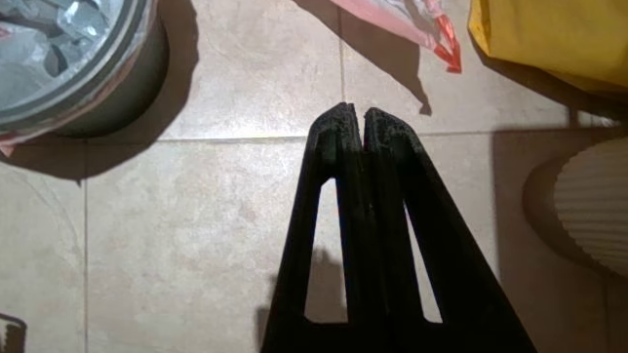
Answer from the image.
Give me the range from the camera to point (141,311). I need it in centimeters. Approximately 72.0 cm.
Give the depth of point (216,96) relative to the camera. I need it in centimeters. That's 74.0 cm.
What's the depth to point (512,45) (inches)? Estimated at 26.9 in.
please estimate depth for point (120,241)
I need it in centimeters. It's about 72.5 cm away.
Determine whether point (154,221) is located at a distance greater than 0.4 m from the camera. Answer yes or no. Yes
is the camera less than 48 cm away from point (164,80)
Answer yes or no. No
